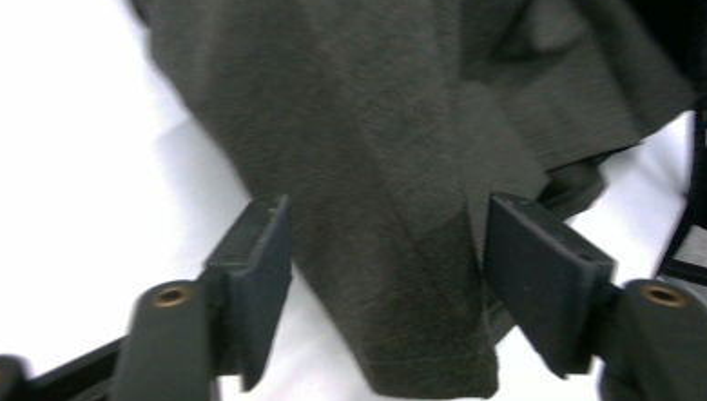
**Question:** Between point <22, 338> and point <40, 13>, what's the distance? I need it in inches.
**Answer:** 6.9

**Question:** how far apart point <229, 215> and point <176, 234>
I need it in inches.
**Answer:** 1.0

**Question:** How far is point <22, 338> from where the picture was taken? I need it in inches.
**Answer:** 6.3

